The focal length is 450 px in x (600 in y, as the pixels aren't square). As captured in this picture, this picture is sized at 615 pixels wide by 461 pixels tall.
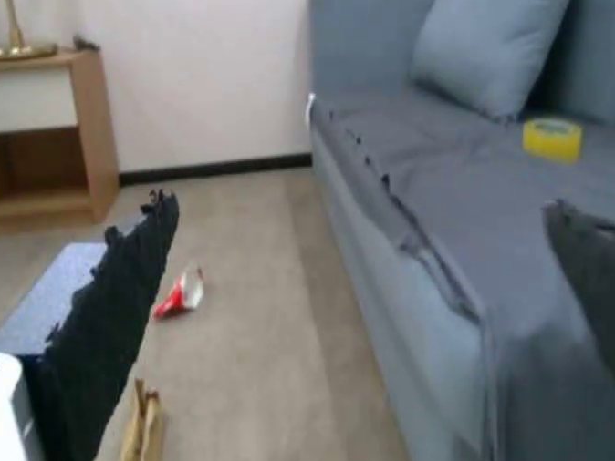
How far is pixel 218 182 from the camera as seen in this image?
1.88 m

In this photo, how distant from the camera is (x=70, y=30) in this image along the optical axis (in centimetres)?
170.6

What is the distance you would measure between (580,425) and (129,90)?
1.76 metres

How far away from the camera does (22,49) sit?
1457 mm

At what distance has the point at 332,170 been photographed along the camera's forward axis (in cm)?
118.4

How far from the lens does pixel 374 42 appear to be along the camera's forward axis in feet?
5.51

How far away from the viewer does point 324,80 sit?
1701 millimetres

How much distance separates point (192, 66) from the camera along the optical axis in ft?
5.90

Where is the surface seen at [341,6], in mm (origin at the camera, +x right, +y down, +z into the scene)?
(131, -639, 1656)

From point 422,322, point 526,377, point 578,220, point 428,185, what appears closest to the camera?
point 578,220

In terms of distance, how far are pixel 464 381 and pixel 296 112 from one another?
1509 millimetres

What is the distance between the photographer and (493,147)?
984 millimetres

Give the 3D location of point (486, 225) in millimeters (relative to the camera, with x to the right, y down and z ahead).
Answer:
(278, -6, 674)

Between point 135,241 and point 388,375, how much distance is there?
0.82m

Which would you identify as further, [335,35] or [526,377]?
[335,35]

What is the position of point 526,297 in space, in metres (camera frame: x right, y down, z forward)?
(0.262, 0.060, 0.519)

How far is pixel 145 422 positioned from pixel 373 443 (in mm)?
412

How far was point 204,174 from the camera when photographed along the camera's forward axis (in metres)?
1.93

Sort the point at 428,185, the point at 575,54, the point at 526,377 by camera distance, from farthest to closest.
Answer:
1. the point at 575,54
2. the point at 428,185
3. the point at 526,377

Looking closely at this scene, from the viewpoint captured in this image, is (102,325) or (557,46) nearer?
(102,325)

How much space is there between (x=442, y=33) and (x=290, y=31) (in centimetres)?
65.3

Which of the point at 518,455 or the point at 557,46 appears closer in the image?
the point at 518,455

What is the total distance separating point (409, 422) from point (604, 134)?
0.73m
